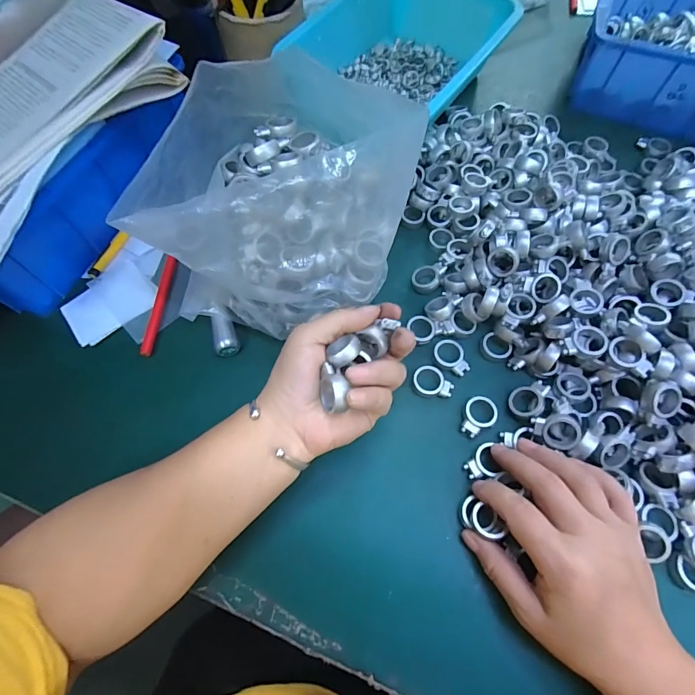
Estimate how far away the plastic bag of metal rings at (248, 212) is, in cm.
29.9
